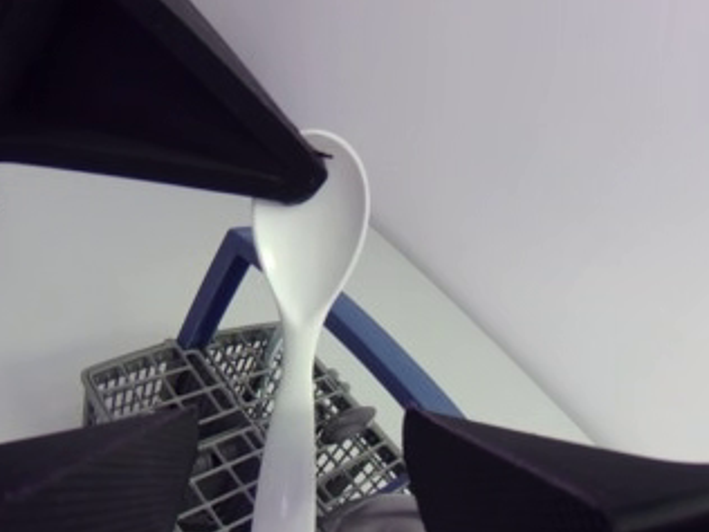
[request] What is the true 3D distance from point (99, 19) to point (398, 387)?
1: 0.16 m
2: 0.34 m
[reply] 1
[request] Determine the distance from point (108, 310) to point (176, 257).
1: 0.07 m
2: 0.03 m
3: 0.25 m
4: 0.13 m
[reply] 4
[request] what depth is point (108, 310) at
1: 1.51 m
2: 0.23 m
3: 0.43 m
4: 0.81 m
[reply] 3
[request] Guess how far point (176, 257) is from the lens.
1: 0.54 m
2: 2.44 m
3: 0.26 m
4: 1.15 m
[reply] 1
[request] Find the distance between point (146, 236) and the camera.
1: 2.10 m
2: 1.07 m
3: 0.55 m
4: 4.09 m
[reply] 3
